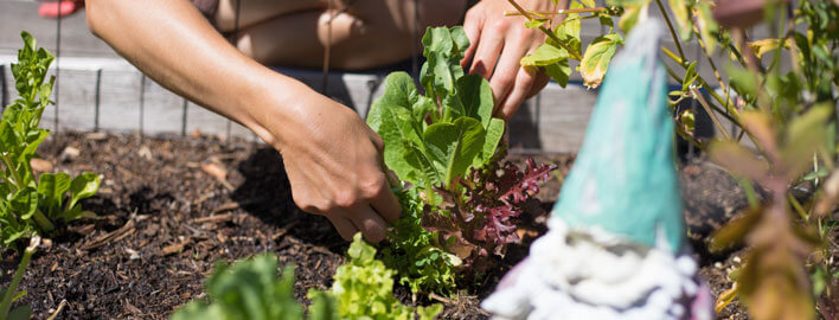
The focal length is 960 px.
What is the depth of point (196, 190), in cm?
125.0
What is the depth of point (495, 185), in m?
0.970
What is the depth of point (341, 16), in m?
1.411
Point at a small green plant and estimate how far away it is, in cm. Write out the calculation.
Location: (448, 170)
Endpoints: (436, 27), (453, 290)
Apparent size = √((453 − 436)² + (290 − 27)²) = 264 px
Actual size ≈ 26.0 cm
Distance = focal length × actual size / apparent size = 960 × 26.0 / 264 = 94.5 cm
